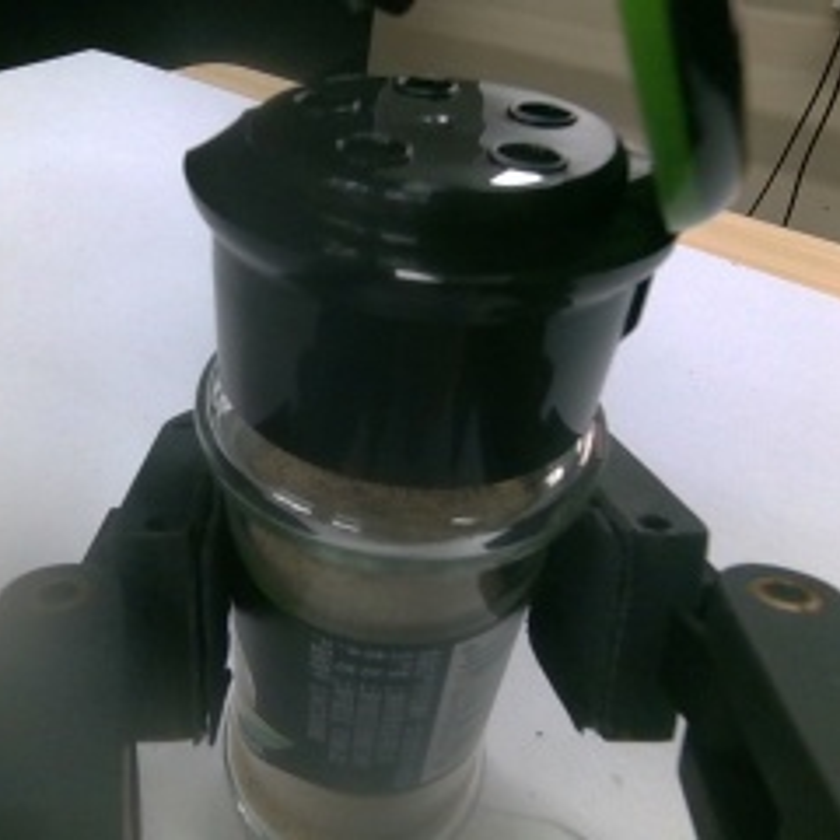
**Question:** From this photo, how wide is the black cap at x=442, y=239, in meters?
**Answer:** approx. 0.030 m

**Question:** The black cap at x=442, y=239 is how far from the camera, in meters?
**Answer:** approx. 0.047 m

